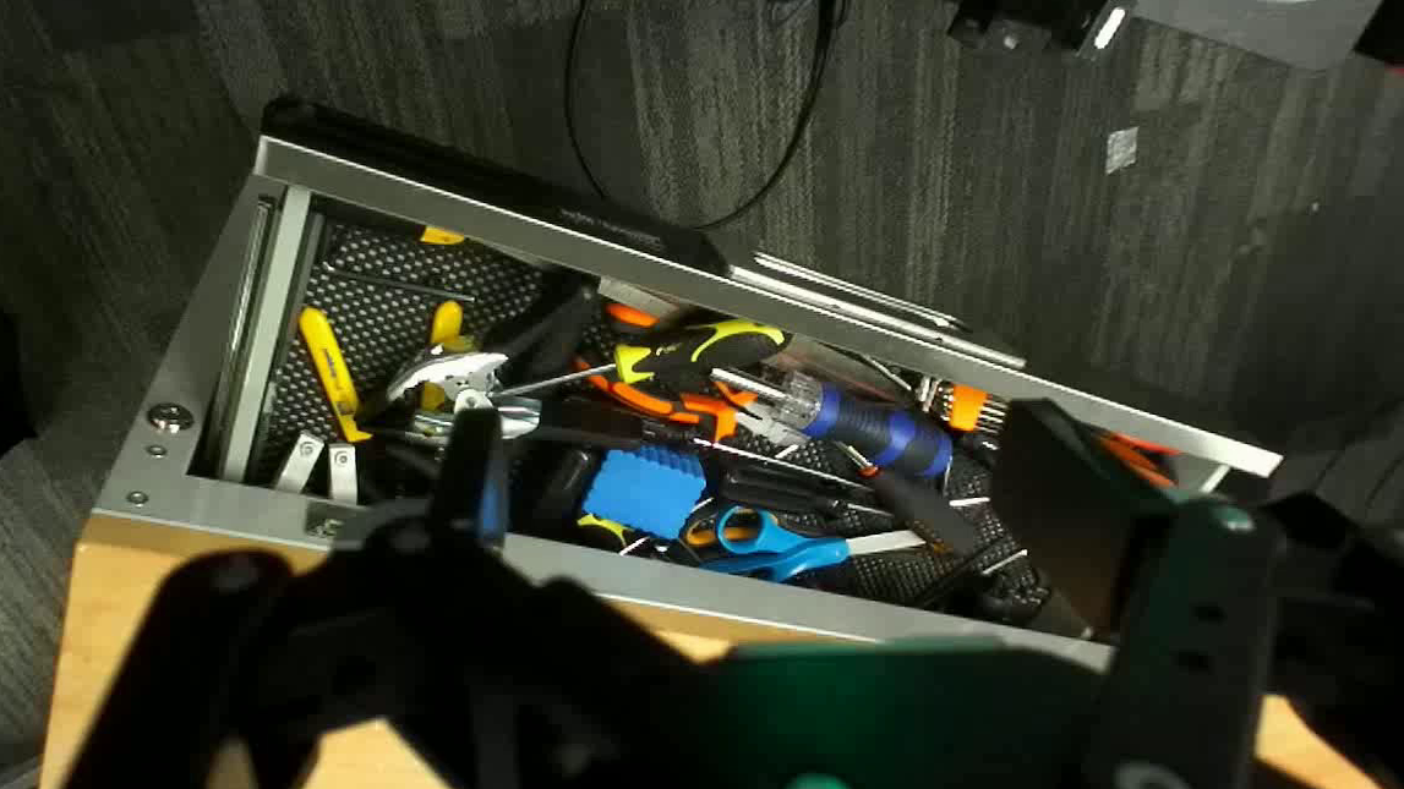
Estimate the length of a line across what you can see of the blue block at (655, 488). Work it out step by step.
True size ≈ 6.1 cm
Edges: (600, 469), (696, 503)
Size in pixels = sqrt((696 - 600)^2 + (503 - 469)^2) = 102 px
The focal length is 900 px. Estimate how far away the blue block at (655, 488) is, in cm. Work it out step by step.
Distance from the camera = focal length * true size / size in pixels = 900 * 6.1 / 102 = 53.8 cm
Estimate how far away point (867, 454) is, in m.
0.558
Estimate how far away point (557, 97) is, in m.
1.238
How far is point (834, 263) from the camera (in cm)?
152.2
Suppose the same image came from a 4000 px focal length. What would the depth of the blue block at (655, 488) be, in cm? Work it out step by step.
Distance from the camera = focal length * true size / size in pixels = 4000 * 6.1 / 102 = 239.2 cm
